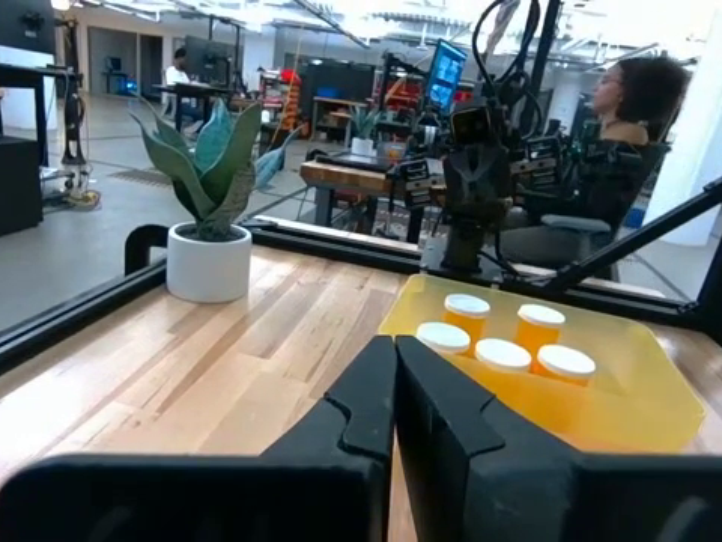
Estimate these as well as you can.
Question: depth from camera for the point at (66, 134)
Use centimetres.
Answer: The point at (66, 134) sits about 436.3 cm away.

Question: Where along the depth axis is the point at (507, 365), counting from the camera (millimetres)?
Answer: The depth is 391 mm.

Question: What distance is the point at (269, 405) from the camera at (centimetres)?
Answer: The depth is 41.0 cm.

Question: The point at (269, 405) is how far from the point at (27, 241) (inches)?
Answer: roughly 132.2 in

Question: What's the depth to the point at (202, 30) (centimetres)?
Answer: It's 502.0 cm away.

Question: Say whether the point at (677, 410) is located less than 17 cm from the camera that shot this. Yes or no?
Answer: no

